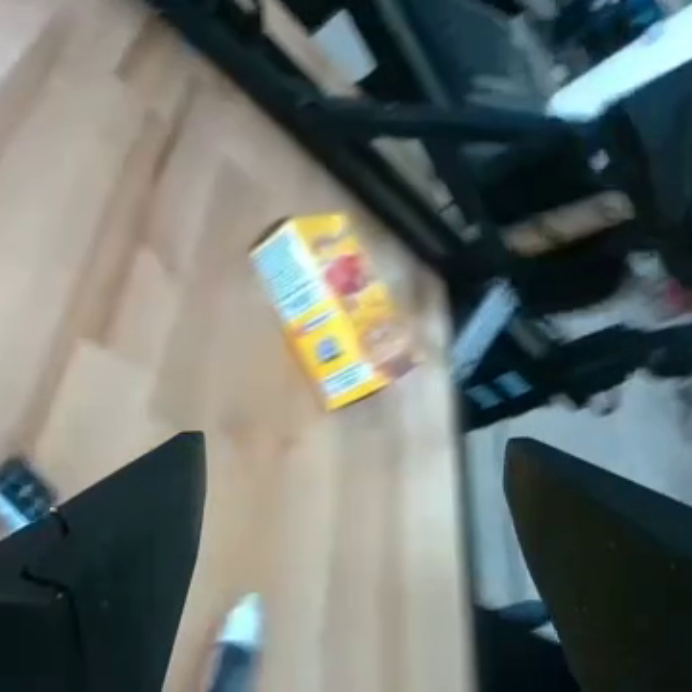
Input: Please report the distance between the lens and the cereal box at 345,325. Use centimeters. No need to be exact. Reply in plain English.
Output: The distance between the lens and the cereal box at 345,325 is 39 centimeters.
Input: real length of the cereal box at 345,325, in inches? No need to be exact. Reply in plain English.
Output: Taking its longest dimension, the cereal box at 345,325 measures about 5 inches.
